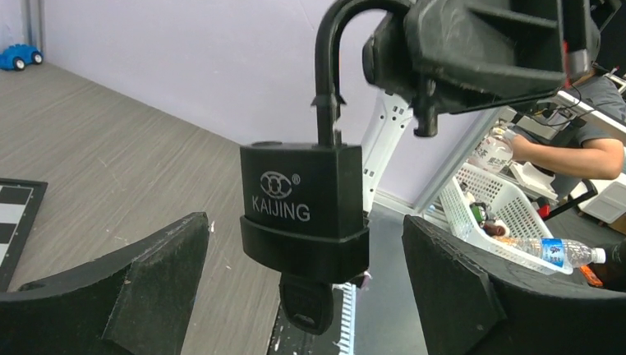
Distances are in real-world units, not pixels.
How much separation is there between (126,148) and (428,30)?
722mm

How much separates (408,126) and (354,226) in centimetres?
73.1

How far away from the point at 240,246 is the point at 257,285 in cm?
8.4

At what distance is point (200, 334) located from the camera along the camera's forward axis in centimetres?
48.0

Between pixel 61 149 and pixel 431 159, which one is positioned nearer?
pixel 61 149

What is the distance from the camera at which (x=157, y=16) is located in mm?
760

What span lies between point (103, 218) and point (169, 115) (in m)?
0.361

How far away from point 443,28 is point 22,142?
0.741 m

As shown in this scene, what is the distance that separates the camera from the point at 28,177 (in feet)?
1.834

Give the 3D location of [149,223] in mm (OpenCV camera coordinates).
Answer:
(-271, 77, 585)

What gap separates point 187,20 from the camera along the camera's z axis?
0.757 meters

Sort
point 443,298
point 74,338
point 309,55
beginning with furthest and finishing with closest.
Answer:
point 309,55 > point 443,298 > point 74,338

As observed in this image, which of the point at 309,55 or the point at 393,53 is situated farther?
the point at 309,55

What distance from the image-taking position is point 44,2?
2.546ft

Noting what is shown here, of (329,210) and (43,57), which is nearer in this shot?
(329,210)

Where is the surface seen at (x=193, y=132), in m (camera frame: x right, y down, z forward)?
(-0.281, -0.105, 0.832)

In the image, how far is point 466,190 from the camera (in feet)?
3.457

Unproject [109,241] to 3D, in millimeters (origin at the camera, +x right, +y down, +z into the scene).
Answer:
(-308, 96, 532)

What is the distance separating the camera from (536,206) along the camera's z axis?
1044mm

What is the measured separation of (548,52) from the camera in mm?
141

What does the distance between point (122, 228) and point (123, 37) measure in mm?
481

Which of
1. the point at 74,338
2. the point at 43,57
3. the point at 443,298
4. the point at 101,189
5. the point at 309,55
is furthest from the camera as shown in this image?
the point at 43,57

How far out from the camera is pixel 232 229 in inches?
25.51
